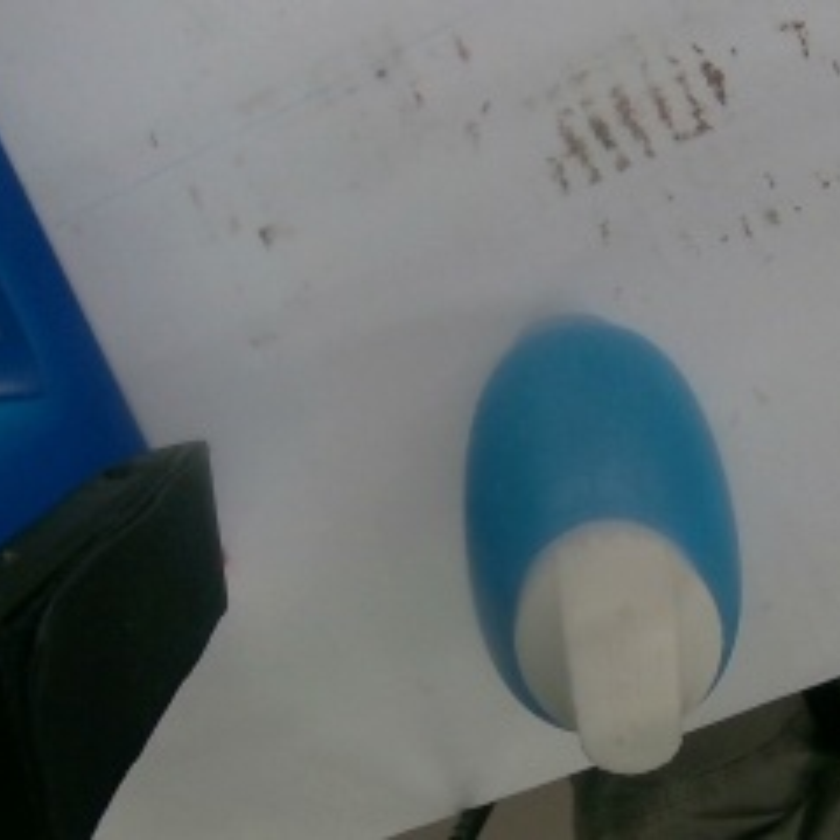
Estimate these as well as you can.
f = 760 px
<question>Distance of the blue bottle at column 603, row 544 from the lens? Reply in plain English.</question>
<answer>Approximately 4.9 in.</answer>
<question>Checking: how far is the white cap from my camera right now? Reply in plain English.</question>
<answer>4.5 in.</answer>
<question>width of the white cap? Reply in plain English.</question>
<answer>Around 1.2 in across.</answer>
